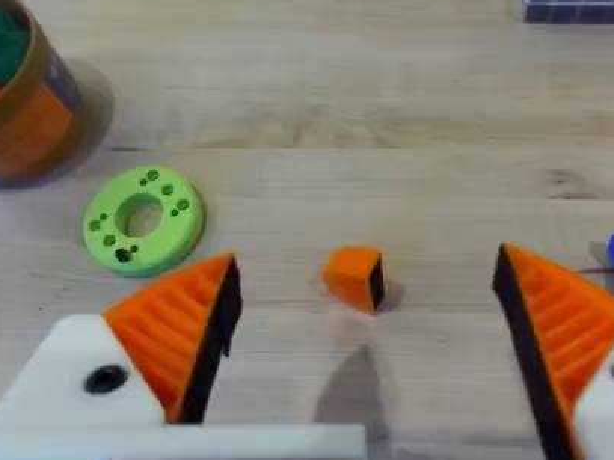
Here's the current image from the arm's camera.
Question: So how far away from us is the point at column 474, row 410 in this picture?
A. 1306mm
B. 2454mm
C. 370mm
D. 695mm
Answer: C

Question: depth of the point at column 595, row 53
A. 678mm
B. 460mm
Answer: B

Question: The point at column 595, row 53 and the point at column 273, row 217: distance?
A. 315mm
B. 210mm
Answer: A

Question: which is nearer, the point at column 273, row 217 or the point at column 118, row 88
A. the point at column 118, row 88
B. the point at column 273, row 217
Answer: B

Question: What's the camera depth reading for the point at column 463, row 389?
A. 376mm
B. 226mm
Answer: A

